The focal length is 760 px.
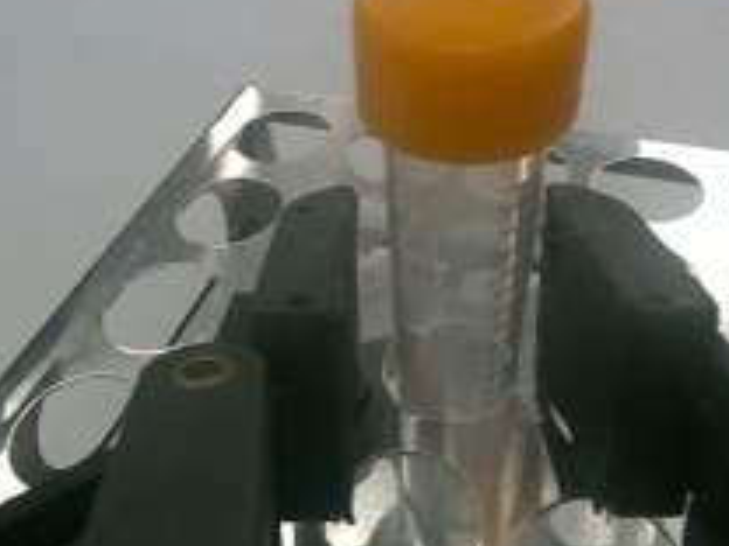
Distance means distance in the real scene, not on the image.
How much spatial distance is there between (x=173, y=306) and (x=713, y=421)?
0.175 meters

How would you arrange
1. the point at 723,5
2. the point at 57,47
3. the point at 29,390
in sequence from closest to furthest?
1. the point at 29,390
2. the point at 723,5
3. the point at 57,47

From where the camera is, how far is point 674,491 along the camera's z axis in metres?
0.079

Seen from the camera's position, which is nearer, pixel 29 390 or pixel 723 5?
pixel 29 390

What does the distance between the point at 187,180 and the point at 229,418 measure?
0.264ft

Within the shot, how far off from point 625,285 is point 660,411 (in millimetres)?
13

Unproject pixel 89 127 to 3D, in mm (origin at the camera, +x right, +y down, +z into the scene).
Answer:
(-105, -56, 294)

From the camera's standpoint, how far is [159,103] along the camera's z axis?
0.991 ft

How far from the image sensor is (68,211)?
25.8 cm

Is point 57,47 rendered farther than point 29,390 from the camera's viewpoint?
Yes

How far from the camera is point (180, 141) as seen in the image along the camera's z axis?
281 millimetres

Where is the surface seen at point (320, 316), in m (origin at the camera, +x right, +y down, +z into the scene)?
(-0.004, 0.004, 0.076)

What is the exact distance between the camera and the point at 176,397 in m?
0.069

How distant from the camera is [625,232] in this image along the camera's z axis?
0.086m

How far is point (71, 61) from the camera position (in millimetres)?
332

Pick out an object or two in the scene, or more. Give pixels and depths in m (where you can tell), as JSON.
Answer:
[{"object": "orange screw cap", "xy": [471, 50], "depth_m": 0.053}, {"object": "clear graduated tube", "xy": [460, 302]}]

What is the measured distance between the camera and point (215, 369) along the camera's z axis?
0.240 ft
